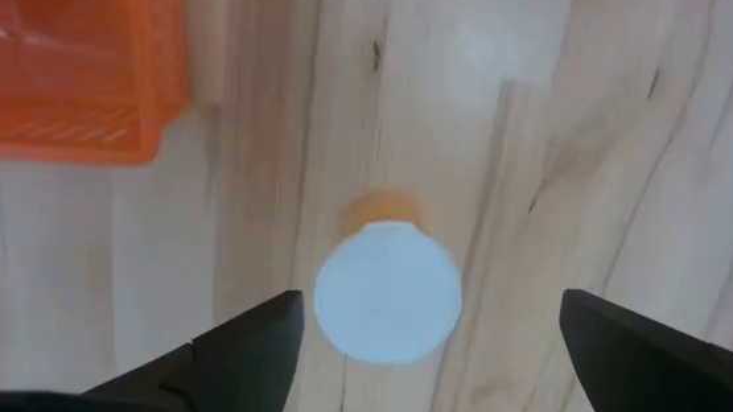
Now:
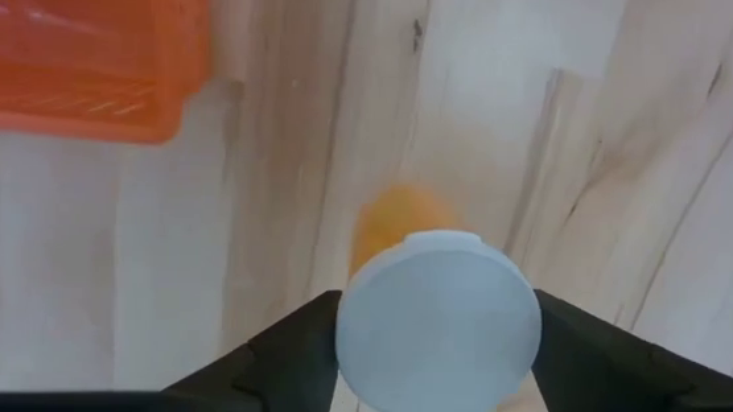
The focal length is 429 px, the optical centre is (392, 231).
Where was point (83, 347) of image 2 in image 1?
[86, 353]
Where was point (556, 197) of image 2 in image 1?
[515, 196]
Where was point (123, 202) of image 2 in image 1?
[117, 218]
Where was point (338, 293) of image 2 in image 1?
[298, 293]
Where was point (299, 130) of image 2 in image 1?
[274, 145]
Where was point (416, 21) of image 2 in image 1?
[375, 43]
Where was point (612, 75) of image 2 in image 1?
[559, 83]
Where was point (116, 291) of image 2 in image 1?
[114, 299]
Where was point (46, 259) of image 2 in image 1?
[49, 273]
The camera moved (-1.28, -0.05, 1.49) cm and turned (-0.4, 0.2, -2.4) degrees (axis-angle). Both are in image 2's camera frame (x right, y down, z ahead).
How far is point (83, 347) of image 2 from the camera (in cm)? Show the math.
Match in image 1: (86, 353)
Lens distortion: small
Without the rotation = (86, 353) rotated by (0.4, -0.2, 2.4) degrees = (80, 337)
Shift in y = 337 − 347 = -10 px
Pixels from centre = 337 − 231 = 106 px
Depth = (focal length × move down − pixels from centre × move ahead) ÷ shift = (429 × (-0.05) − 106 × 1.49) ÷ (-10) = (-21.45 − 157.94) ÷ (-10) = -179.39 ÷ (-10) = 17.9 cm
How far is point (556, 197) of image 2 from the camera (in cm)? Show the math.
Match in image 1: (515, 196)
Lens distortion: small
Without the rotation = (515, 196) rotated by (0.4, -0.2, 2.4) degrees = (515, 198)
Shift in x = 515 − 556 = -41 px
Pixels from centre = 515 − 392 = 123 px
Depth = (focal length × move right − pixels from centre × move ahead) ÷ shift = (429 × (-1.28) − 123 × 1.49) ÷ (-41) = (-549.12 − 183.27) ÷ (-41) = -732.39 ÷ (-41) = 17.9 cm
